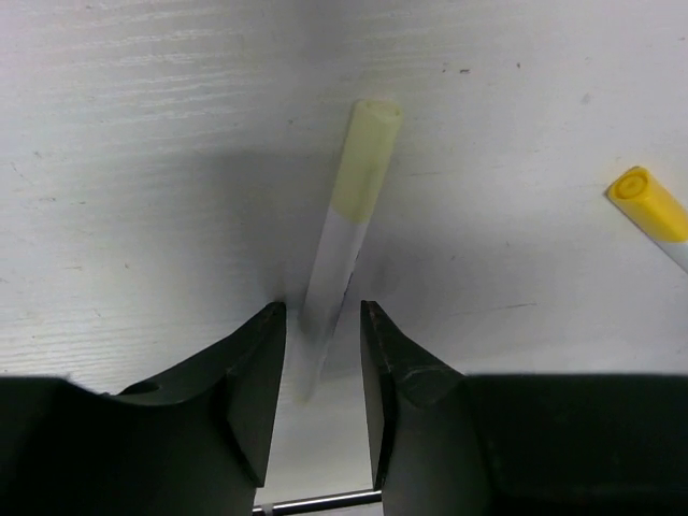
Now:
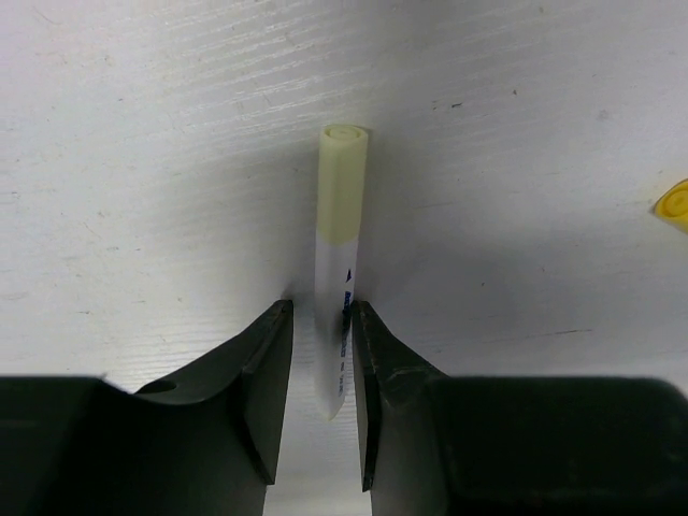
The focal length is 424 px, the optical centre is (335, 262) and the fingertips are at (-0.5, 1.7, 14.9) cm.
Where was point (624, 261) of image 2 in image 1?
[576, 240]
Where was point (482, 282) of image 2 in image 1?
[452, 255]
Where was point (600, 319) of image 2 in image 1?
[548, 294]
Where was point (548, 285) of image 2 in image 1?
[510, 260]
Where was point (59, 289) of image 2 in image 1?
out of view
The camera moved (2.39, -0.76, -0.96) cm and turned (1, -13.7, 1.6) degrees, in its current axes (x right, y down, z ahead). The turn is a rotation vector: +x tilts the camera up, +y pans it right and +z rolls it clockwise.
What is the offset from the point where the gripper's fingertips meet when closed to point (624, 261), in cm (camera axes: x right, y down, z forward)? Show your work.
Same point in image 1: (576, 240)
Lens distortion: small
Corrected for the turn = (576, 240) rotated by (-1, 13.7, -1.6) degrees = (734, 234)
Parallax in x = 734 - 624 = 110 px
Pixels from centre = 734 - 335 = 399 px
Depth = (focal length * move right - pixels from centre * move ahead) / parallax = (424 * 2.39 - 399 * (-0.96)) / 110 = (1013.36 - (-383.04)) / 110 = 1396.4 / 110 = 12.7 cm
Right of the camera = (x - centre x) * depth / focal length = (624 - 335) * 12.7 / 424 = 8.7 cm
Down from the camera = (y - centre y) * depth / focal length = (261 - 262) * 12.7 / 424 = 0.0 cm
From the fingertips = (right, down, depth) - fingertips = (8.7, 0.0, 12.7) - (-0.5, 1.7, 14.9) = (9.2, -1.7, -2.2) cm
Between the fingers? no
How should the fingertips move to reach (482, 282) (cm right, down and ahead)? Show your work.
Same point in image 1: (452, 255)
Lens distortion: small
Corrected for the turn = (452, 255) rotated by (-1, 13.7, -1.6) degrees = (571, 257)
Parallax in x = 571 - 482 = 89 px
Pixels from centre = 571 - 335 = 236 px
Depth = (focal length * move right - pixels from centre * move ahead) / parallax = (424 * 2.39 - 236 * (-0.96)) / 89 = (1013.36 - (-226.56)) / 89 = 1239.92 / 89 = 13.9 cm
Right of the camera = (x - centre x) * depth / focal length = (482 - 335) * 13.9 / 424 = 4.8 cm
Down from the camera = (y - centre y) * depth / focal length = (282 - 262) * 13.9 / 424 = 0.7 cm
From the fingertips = (right, down, depth) - fingertips = (4.8, 0.7, 13.9) - (-0.5, 1.7, 14.9) = (5.3, -1.0, -1.0) cm
Between the fingers? no
